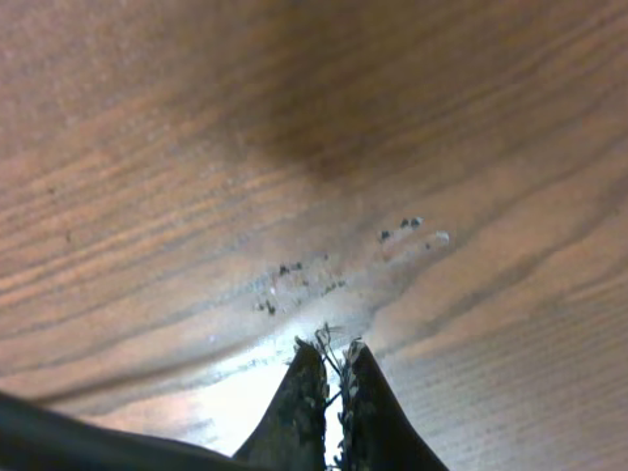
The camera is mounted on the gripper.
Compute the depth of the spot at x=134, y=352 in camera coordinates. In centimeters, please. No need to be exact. 18 cm
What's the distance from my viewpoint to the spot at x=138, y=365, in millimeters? 177 mm
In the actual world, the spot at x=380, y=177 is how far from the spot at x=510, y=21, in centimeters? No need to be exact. 7 cm
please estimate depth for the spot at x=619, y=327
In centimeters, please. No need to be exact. 17 cm
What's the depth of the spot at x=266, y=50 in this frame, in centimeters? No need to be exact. 16 cm
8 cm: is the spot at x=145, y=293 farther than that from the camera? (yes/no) yes
